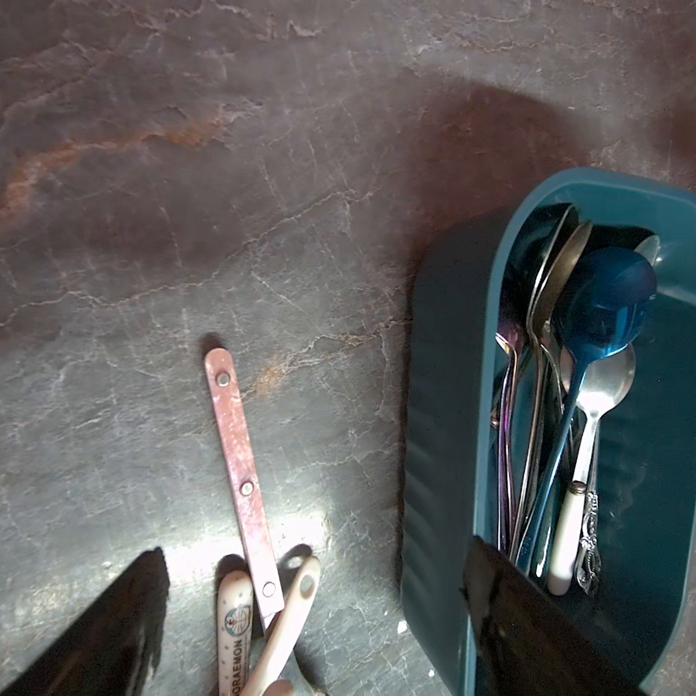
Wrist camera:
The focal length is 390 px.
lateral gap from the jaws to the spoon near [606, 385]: 6.2 inches right
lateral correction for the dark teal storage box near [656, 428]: right
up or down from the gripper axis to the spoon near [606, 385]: down
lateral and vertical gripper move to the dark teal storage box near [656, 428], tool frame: 7.7 inches right, then 2.1 inches down
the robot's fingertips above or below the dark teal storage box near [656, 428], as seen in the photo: below
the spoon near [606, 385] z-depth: 8.4 inches
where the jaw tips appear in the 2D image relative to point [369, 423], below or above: below
